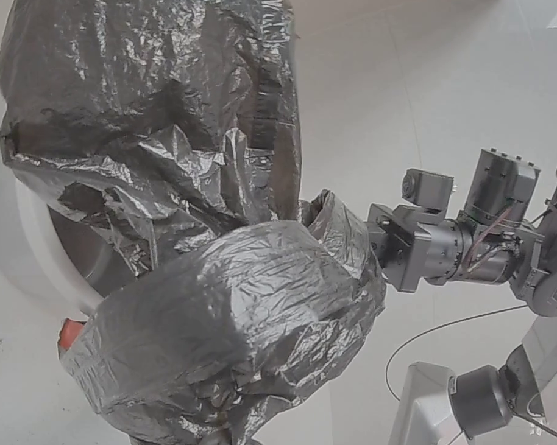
Give the depth of pixel <477, 402> relative to the camera.
The camera is 319 mm from pixel <477, 402>.
Give the depth of pixel <397, 6> relative to the camera.
The camera is 858 mm from pixel <397, 6>.
Give the depth of pixel <473, 307> relative to the camera.
The camera is 863 mm from pixel <473, 307>.
Give the depth of pixel <321, 139> relative to the camera.
The camera is 1030 mm from pixel <321, 139>.
Give the depth of pixel <502, 397> relative to the camera.
The camera is 310 mm from pixel <502, 397>.
